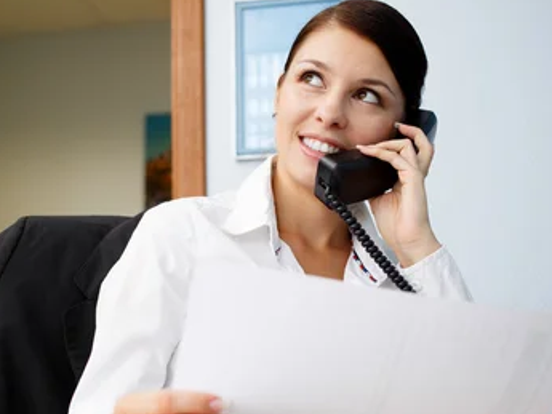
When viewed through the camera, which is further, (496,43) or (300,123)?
(496,43)

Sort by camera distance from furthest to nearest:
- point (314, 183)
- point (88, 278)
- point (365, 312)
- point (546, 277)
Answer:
1. point (546, 277)
2. point (314, 183)
3. point (88, 278)
4. point (365, 312)

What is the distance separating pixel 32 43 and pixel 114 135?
0.82m

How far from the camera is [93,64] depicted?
4.54 m

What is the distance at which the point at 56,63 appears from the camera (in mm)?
4578

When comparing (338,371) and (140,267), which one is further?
(140,267)

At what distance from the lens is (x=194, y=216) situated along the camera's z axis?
1133mm

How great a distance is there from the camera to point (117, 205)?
439 cm

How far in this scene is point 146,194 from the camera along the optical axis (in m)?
4.36

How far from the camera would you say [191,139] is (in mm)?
1939

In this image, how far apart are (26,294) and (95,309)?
0.31ft

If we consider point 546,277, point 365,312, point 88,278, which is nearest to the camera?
point 365,312

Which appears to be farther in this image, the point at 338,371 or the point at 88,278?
the point at 88,278

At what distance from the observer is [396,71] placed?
50.4 inches

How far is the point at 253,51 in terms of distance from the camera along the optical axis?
197cm

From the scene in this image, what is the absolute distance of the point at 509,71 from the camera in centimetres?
186

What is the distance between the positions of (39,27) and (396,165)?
12.6 feet

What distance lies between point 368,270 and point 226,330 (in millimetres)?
740

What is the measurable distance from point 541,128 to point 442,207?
29 cm

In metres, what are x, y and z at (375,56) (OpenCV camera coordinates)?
(0.16, -0.25, 1.26)

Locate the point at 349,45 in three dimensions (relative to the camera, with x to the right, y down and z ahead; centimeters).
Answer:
(12, -26, 125)

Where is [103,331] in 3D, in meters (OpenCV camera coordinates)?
(-0.21, 0.15, 0.92)

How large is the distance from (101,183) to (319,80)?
3.36m
